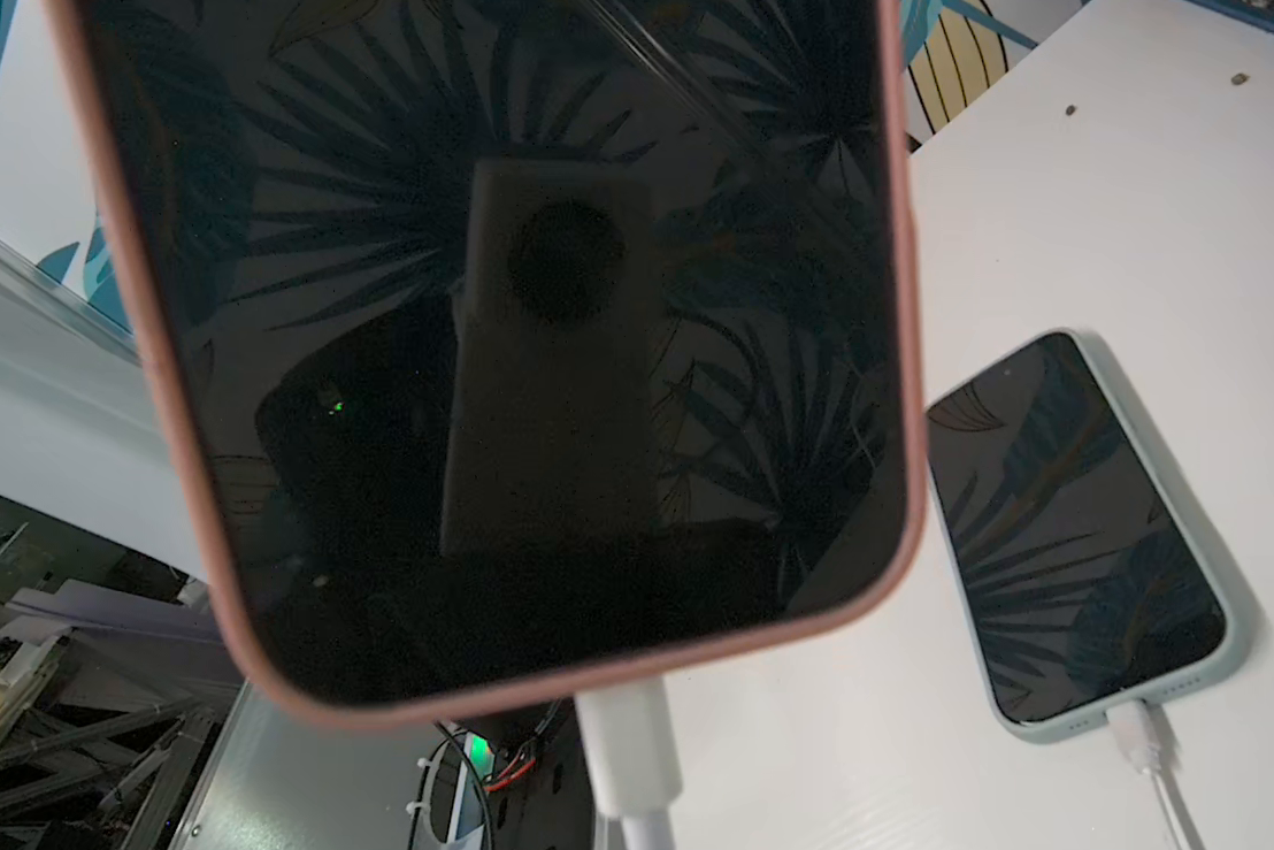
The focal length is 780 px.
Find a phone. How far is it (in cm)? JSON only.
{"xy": [481, 43], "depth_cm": 6.9}
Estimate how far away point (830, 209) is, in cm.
7.7
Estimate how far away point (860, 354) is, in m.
0.08
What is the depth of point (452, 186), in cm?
7.1
